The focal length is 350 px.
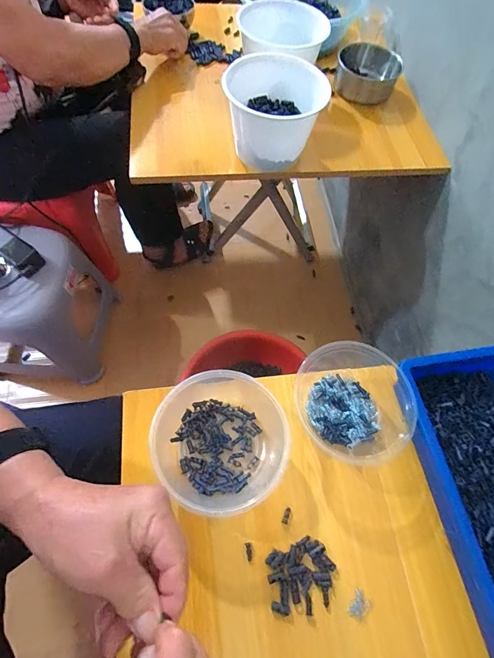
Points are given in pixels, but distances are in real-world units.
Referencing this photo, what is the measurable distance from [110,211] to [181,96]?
58.3cm

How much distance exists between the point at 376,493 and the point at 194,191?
1.144 metres

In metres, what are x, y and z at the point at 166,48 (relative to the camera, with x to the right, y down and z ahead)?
(-0.170, -0.587, 0.724)

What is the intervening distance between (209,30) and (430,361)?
0.938 meters

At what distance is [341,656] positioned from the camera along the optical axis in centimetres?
33.3

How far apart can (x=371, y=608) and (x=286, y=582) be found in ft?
0.290

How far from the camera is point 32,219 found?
857mm

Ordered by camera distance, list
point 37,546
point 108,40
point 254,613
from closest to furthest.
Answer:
point 37,546 → point 254,613 → point 108,40

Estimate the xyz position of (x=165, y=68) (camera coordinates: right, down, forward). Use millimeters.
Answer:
(-180, -575, 763)

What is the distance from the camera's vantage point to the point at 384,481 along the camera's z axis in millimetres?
412

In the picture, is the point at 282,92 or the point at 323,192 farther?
the point at 323,192

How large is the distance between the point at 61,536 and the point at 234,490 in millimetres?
205

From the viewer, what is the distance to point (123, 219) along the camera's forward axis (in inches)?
47.80

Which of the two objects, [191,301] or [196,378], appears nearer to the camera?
[196,378]

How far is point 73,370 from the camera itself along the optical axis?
2.985 ft

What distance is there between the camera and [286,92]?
636mm

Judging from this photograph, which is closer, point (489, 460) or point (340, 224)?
point (489, 460)

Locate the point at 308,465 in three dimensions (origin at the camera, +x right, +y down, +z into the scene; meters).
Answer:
(0.072, 0.162, 0.409)

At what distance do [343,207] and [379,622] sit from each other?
111.1 cm

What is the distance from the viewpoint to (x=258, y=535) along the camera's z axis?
375mm

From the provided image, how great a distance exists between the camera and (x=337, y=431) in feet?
1.363

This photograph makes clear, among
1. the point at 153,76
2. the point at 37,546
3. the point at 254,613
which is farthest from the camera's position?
the point at 153,76

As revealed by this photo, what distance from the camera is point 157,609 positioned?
223mm
